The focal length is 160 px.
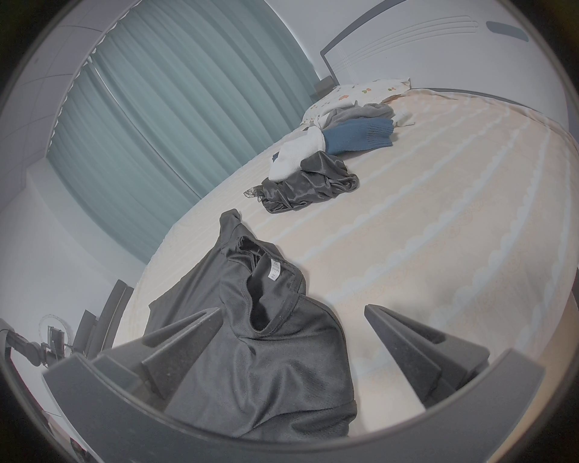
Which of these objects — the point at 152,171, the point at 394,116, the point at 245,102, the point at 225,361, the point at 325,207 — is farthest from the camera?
the point at 152,171

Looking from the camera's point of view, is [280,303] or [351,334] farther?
[280,303]

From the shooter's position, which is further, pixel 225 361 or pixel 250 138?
pixel 250 138

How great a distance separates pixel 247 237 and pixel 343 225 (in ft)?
0.513

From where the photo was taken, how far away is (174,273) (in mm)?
476

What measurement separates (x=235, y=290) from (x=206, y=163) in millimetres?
1608

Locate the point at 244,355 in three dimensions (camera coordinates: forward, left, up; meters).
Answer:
(0.159, 0.055, -0.153)

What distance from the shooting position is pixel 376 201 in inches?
8.60

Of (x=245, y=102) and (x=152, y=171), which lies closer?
(x=245, y=102)

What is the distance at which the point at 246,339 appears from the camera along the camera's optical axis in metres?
0.158

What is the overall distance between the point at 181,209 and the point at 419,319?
208.7 cm

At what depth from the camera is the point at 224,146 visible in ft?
4.406

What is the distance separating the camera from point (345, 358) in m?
0.110

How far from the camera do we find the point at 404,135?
289 millimetres

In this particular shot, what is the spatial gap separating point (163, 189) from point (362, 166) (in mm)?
1961

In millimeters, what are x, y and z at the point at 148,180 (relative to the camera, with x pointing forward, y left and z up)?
(1323, 1558, 569)

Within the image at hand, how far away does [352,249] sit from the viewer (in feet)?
0.627

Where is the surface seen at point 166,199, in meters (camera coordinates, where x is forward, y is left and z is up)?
(1.502, 1.423, 0.373)

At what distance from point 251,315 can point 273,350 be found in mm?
58

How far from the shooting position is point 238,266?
274 millimetres

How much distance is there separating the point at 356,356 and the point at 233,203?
602 mm

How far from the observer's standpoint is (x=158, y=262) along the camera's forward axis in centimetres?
76.0

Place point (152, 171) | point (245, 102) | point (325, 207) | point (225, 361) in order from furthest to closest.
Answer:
point (152, 171) → point (245, 102) → point (325, 207) → point (225, 361)
